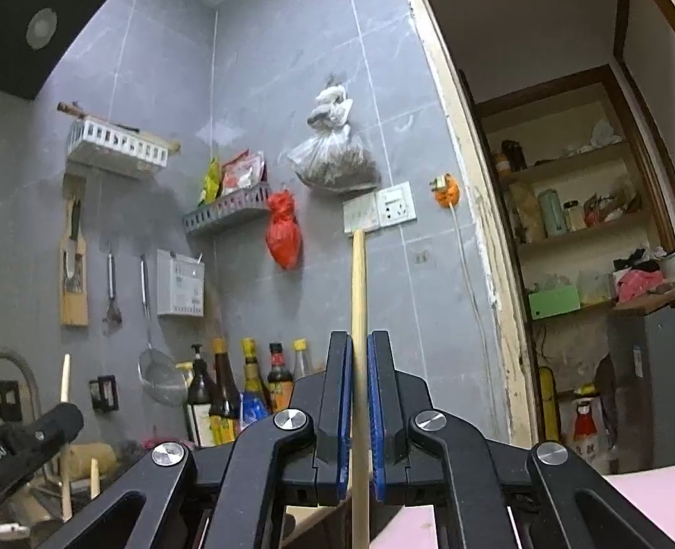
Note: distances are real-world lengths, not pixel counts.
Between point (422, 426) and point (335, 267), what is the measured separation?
846 millimetres

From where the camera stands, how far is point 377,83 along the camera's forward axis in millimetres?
901

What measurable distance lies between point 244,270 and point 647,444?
1.336 metres

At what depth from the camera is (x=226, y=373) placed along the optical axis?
822mm

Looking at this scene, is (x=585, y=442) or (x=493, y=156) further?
(x=493, y=156)

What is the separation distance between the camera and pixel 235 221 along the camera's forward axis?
1.036m

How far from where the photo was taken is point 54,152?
2.365ft

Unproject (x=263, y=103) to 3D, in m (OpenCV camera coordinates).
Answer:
(-0.228, -0.510, 1.094)

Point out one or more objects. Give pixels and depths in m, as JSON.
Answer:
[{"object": "doorway", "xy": [613, 210], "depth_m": 1.635}]

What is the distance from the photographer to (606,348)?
1.578m

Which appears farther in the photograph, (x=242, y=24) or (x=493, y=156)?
(x=493, y=156)

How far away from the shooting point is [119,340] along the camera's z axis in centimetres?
81.3

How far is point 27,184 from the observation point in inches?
25.80

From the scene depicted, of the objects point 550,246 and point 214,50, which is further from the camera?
point 550,246

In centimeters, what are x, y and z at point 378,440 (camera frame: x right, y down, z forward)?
(0.8, 3.5, 7.8)

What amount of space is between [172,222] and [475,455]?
1.085 m

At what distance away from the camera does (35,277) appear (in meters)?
0.655

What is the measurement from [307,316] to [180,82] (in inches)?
34.34
